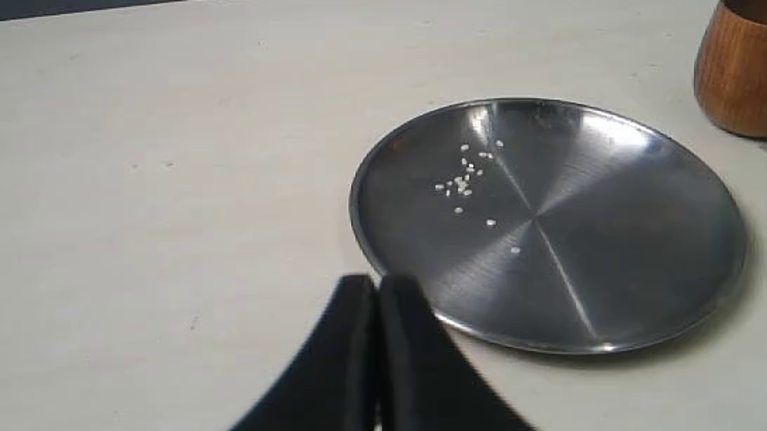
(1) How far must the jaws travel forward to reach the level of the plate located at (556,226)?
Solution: 23.1 cm
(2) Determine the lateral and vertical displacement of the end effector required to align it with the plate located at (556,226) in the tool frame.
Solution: right: 9.9 cm and down: 10.0 cm
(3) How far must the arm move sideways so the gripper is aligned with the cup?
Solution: right: 22.1 cm
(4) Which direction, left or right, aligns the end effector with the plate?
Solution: right
